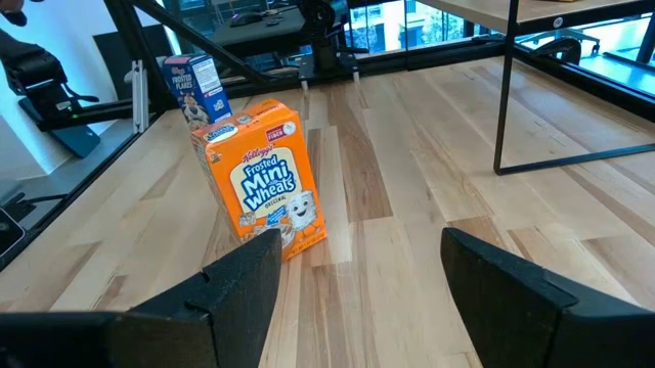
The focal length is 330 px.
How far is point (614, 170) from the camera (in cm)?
32.5
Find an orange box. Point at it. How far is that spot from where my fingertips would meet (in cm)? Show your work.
Where the fingertips would meet: at (366, 241), depth ≈ 10.9 cm
Orange box: at (251, 151), depth ≈ 23.6 cm
Ahead = object depth − fingertip depth = 23.6 − 10.9 = 12.7 cm
Right of the fingertips ≈ -7.0 cm
Down from the fingertips ≈ -4.2 cm
Total distance = √(ahead² + right² + down²) = √(12.7² + (-7.0)² + (-4.2)²) = 15.1 cm
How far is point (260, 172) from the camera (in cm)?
24.5
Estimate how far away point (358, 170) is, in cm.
39.8
